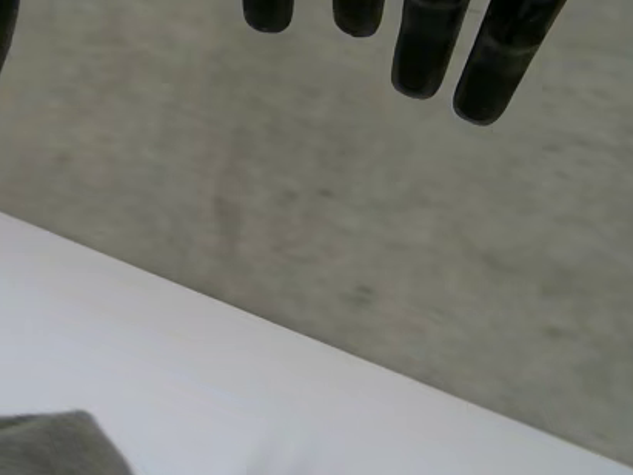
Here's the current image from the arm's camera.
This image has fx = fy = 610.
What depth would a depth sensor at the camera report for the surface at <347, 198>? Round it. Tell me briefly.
It's roughly 69 cm from the lens.
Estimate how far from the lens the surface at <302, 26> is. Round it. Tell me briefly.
It's 67 cm away.
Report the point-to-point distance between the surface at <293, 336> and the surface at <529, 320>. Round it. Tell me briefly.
Roughly 26 cm in a straight line.
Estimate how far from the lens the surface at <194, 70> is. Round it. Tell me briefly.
Somewhere near 71 cm.
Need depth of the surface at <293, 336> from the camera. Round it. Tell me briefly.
71 cm.
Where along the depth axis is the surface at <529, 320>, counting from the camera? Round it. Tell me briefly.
Around 67 cm.
